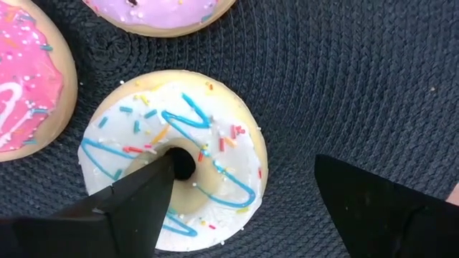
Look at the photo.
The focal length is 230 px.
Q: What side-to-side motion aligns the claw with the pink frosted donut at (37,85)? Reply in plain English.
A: For the pink frosted donut at (37,85): 8.5 cm to the left.
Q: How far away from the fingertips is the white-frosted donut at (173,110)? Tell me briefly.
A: Something like 4.8 cm.
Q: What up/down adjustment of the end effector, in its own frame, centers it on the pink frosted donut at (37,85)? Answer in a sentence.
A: Go 3.9 cm up.
